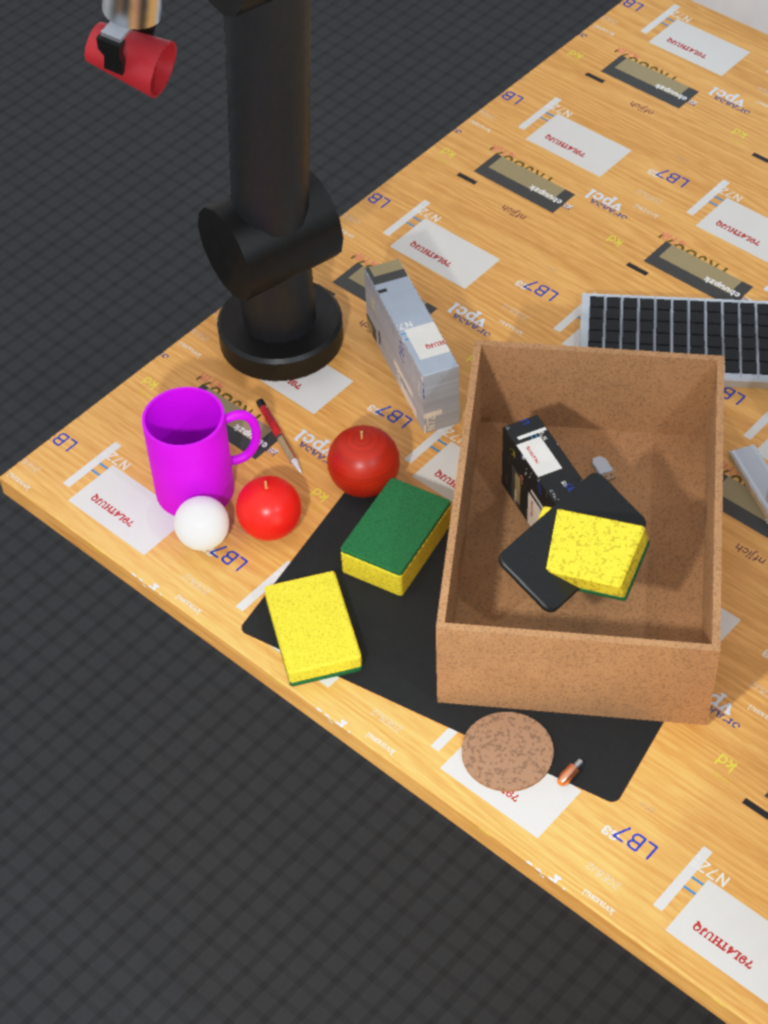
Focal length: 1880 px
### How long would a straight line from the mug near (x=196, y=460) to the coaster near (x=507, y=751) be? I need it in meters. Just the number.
0.44

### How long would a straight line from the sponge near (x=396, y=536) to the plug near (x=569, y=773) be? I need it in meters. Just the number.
0.31

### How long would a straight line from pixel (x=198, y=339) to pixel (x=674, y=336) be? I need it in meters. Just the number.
0.54

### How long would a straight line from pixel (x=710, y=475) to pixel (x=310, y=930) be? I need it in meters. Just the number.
1.10

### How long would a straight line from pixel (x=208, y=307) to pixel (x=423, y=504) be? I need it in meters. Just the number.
1.69

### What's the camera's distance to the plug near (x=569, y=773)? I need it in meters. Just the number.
1.76

